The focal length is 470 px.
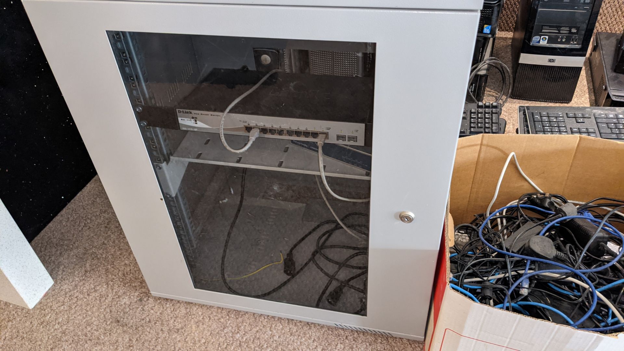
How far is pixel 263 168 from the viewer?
736mm

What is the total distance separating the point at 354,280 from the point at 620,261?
1.38 feet

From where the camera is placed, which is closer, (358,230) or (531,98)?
(358,230)

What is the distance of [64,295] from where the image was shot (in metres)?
1.01

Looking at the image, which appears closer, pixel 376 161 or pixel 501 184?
pixel 376 161

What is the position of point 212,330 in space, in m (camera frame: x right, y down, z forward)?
(-0.20, 0.31, 0.93)

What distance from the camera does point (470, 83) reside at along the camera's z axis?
1084mm

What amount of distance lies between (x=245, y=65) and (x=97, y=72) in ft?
0.65

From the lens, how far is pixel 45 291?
101 cm

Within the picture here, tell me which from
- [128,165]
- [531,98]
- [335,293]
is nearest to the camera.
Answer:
[128,165]

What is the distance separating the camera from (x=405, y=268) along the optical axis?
2.48 ft

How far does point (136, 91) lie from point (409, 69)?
0.38 m

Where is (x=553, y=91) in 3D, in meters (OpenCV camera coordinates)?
(0.57, -0.20, 1.09)

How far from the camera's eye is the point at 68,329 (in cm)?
94

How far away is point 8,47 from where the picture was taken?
3.11ft

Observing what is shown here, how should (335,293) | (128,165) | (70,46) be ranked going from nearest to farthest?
(70,46), (128,165), (335,293)

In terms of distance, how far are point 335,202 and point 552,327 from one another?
0.35 meters

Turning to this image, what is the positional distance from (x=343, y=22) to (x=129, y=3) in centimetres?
26

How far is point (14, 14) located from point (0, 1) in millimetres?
36

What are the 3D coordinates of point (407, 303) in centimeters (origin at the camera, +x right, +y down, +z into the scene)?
(17, 22, 82)

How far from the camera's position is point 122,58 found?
625mm

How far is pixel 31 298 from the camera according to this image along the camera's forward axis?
3.22ft

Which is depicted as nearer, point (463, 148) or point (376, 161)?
point (376, 161)
